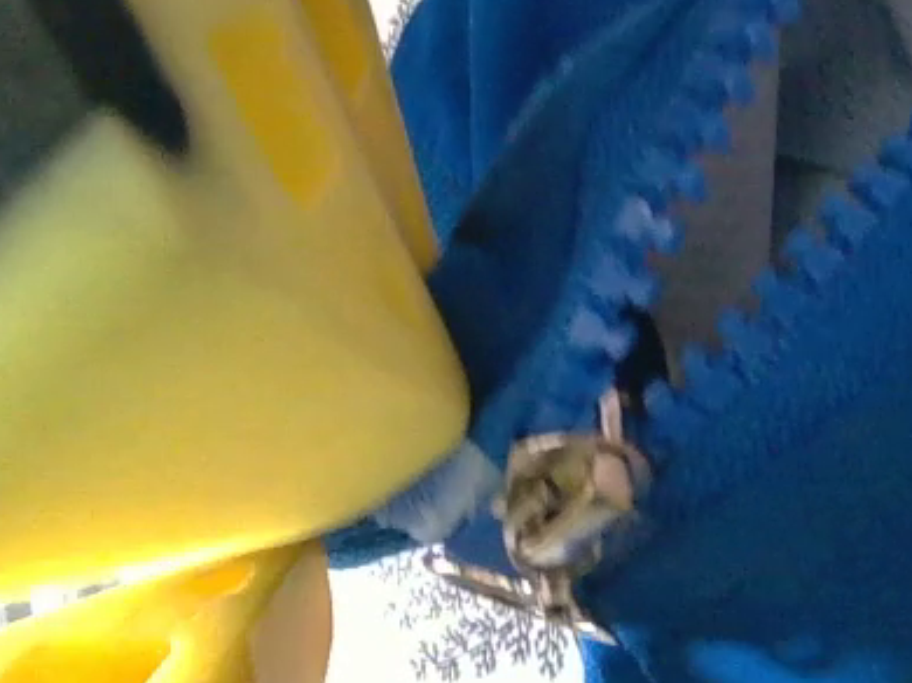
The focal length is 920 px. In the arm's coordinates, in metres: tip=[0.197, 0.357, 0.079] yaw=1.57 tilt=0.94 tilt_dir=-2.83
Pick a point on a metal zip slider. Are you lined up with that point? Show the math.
Metal zip slider: at (567, 494)
Going straight down, the gripper lands at: (553, 576)
Offset right in the image ≈ 0.016 m
Offset up in the image ≈ 0.002 m
Image right, in the arm's axes = (cos(yaw), sin(yaw)) = (cos(1.57), sin(1.57)) = (0.001, 1.000)
Image up, in the arm's axes = (-sin(yaw), cos(yaw)) = (-1.000, 0.001)
Move = offset right × image right + offset up × image up = 0.016 × (0.001, 1.000) + 0.002 × (-1.000, 0.001) = (-0.002, 0.016) m
New position = tip + move = (0.197, 0.357) + (-0.002, 0.016) = (0.195, 0.373) m
Distance to move = √((-0.002)² + 0.016²) = 0.016 m
Lined up (within 0.02 m)? 0.016 < 0.02, so yes
